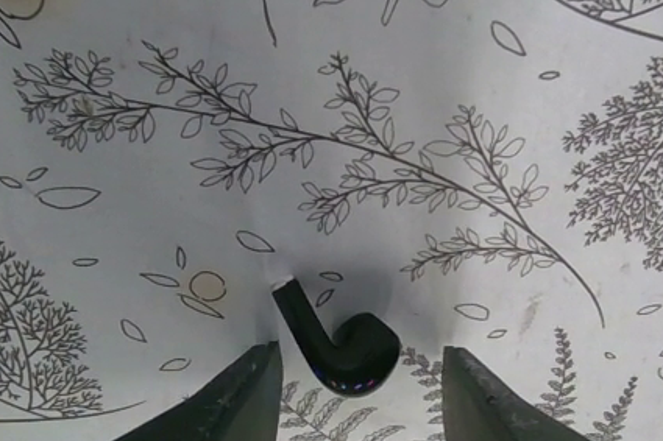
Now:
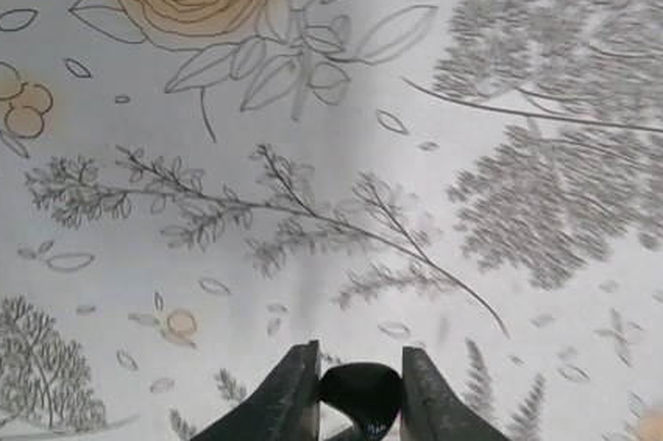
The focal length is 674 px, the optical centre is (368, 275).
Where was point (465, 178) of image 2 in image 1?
[588, 122]
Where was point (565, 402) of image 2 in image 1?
[656, 409]
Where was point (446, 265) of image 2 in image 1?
[547, 233]
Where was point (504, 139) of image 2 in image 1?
[645, 74]
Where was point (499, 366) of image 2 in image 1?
[589, 362]
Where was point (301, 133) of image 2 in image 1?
[390, 43]
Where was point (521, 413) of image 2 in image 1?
[604, 419]
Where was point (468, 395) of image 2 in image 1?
[546, 393]
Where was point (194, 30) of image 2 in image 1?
out of view
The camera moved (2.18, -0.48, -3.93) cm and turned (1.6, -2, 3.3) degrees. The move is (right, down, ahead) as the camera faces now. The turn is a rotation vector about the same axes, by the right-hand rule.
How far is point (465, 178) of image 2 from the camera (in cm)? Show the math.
Match in image 1: (588, 122)
Lens distortion: small
Corrected for the turn = (588, 122) rotated by (-1.6, 2, -3.3) degrees = (604, 127)
Parallax in x = 604 − 465 = 139 px
Pixels from centre = 604 − 368 = 236 px
Depth = (focal length × move right − pixels from centre × move ahead) ÷ parallax = (674 × 2.18 − 236 × (-3.93)) ÷ 139 = (1469.32 − (-927.48)) ÷ 139 = 2396.8 ÷ 139 = 17.2 cm
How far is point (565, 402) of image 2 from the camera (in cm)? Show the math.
Match in image 1: (656, 409)
Lens distortion: small
Corrected for the turn = (656, 409) rotated by (-1.6, 2, -3.3) degrees = (694, 413)
Parallax in x = 694 − 565 = 129 px
Pixels from centre = 694 − 368 = 326 px
Depth = (focal length × move right − pixels from centre × move ahead) ÷ parallax = (674 × 2.18 − 326 × (-3.93)) ÷ 129 = (1469.32 − (-1281.18)) ÷ 129 = 2750.5 ÷ 129 = 21.3 cm
